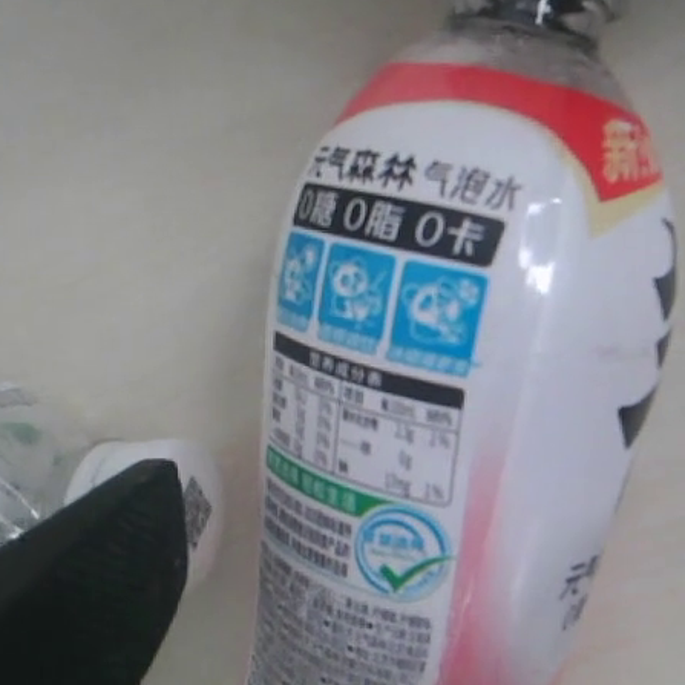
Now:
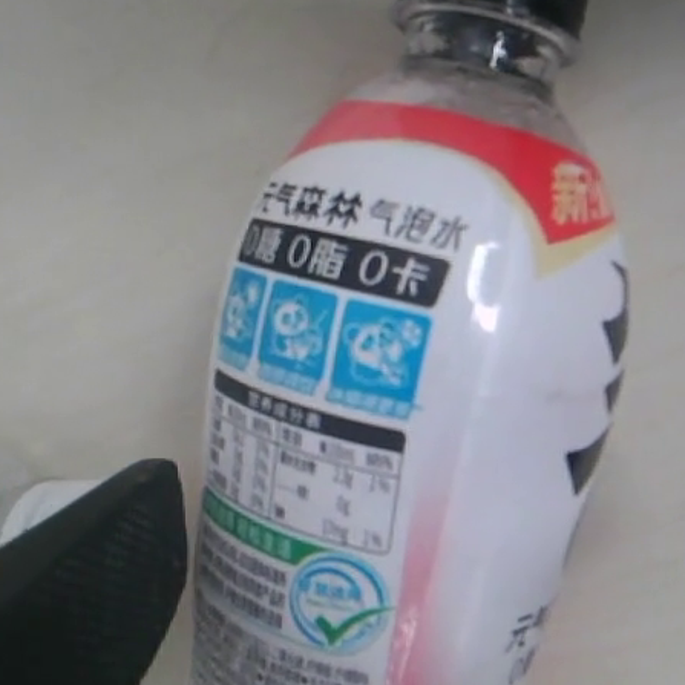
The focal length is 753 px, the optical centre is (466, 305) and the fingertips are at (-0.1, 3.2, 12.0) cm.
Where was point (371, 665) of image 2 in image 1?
[434, 611]
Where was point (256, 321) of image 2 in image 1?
[315, 283]
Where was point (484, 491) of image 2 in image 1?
[540, 446]
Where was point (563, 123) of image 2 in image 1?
[610, 79]
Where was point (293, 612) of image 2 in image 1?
[358, 561]
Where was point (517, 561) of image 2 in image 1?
[571, 513]
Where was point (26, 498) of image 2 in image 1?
[89, 459]
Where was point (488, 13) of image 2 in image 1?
out of view
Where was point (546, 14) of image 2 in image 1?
out of view
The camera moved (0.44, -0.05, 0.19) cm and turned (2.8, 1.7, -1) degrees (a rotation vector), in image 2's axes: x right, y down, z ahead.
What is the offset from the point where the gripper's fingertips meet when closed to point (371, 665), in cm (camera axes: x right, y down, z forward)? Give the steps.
In image 1: (434, 611)
Lens distortion: small
With the camera's turn undone = (434, 611) rotated by (-2.8, -1.7, 1) degrees = (405, 655)
Parallax in x = 405 - 371 = 34 px
Pixels from centre = 405 - 466 = -61 px
Depth = (focal length * move right - pixels from centre * move ahead) / parallax = (753 * 0.44 - (-61) * 0.19) / 34 = (331.32 - (-11.59)) / 34 = 342.91 / 34 = 10.1 cm
Right of the camera = (x - centre x) * depth / focal length = (371 - 466) * 10.1 / 753 = -1.3 cm
Down from the camera = (y - centre y) * depth / focal length = (665 - 305) * 10.1 / 753 = 4.8 cm
Offset = (right, down, depth) - fingertips = (-1.3, 4.8, 10.1) - (-0.1, 3.2, 12.0) = (-1.2, 1.6, -1.9) cm
Would the fingertips close on that exact spot? yes
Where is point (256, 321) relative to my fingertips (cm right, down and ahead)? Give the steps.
In image 1: (315, 283)
Lens distortion: small
With the camera's turn undone = (315, 283) rotated by (-2.8, -1.7, 1) degrees = (292, 317)
Parallax in x = 292 - 256 = 36 px
Pixels from centre = 292 - 466 = -174 px
Depth = (focal length * move right - pixels from centre * move ahead) / parallax = (753 * 0.44 - (-174) * 0.19) / 36 = (331.32 - (-33.06)) / 36 = 364.38 / 36 = 10.1 cm
Right of the camera = (x - centre x) * depth / focal length = (256 - 466) * 10.1 / 753 = -2.8 cm
Down from the camera = (y - centre y) * depth / focal length = (321 - 305) * 10.1 / 753 = 0.2 cm
Offset = (right, down, depth) - fingertips = (-2.8, 0.2, 10.1) - (-0.1, 3.2, 12.0) = (-2.7, -3.0, -1.9) cm
Would the fingertips close on that exact spot? no
